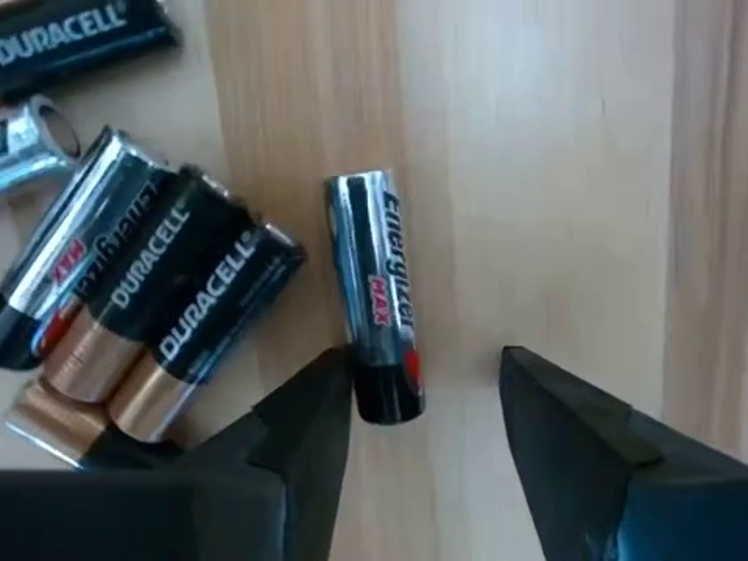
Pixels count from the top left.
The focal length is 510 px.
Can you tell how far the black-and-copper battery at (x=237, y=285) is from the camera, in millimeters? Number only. 91
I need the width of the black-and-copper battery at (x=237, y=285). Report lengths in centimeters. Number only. 1.2
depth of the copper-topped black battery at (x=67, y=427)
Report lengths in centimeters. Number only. 9.5
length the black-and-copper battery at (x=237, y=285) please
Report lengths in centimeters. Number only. 4.8
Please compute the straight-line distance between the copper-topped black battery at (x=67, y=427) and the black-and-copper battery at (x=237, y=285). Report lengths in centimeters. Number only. 4.3
